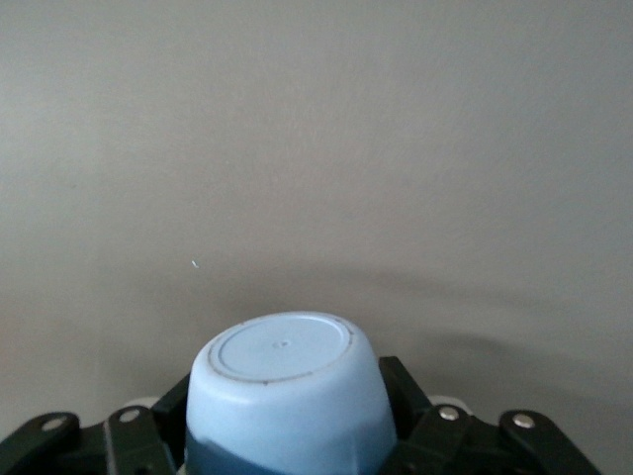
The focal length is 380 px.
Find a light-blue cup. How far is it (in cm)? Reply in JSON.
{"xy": [289, 400], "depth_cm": 10.3}
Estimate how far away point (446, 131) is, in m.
0.21
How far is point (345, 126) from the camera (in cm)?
24.1
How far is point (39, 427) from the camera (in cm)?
10.5
